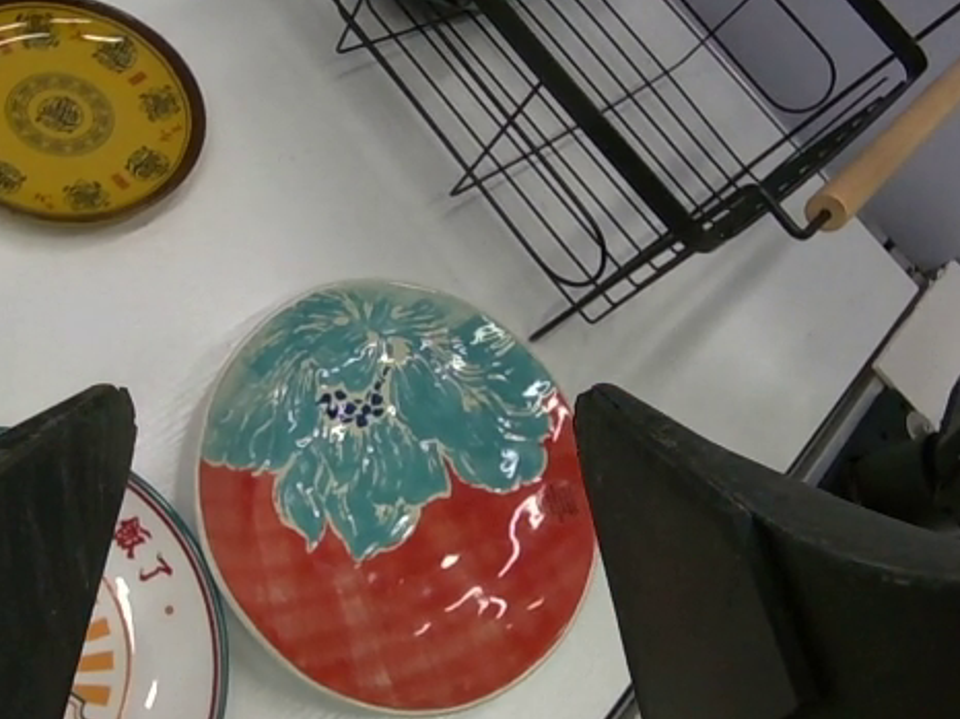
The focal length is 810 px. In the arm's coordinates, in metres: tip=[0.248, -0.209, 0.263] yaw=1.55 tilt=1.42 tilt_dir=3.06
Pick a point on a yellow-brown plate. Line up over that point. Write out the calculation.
Yellow-brown plate: at (46, 99)
Where the gripper would land: (172, 601)
Offset right in the image ≈ -0.099 m
Offset up in the image ≈ 0.253 m
Image right, in the arm's axes = (cos(yaw), sin(yaw)) = (cos(1.55), sin(1.55)) = (0.021, 1.000)
Image up, in the arm's axes = (-sin(yaw), cos(yaw)) = (-1.000, 0.021)
Move = offset right × image right + offset up × image up = -0.099 × (0.021, 1.000) + 0.253 × (-1.000, 0.021) = (-0.255, -0.094) m
Goal = tip + move = (0.248, -0.209) + (-0.255, -0.094) = (-0.007, -0.303) m
Length of the move = √((-0.255)² + (-0.094)²) = 0.272 m
Already lined up (within 0.02 m)? 0.272 ≥ 0.02, so no
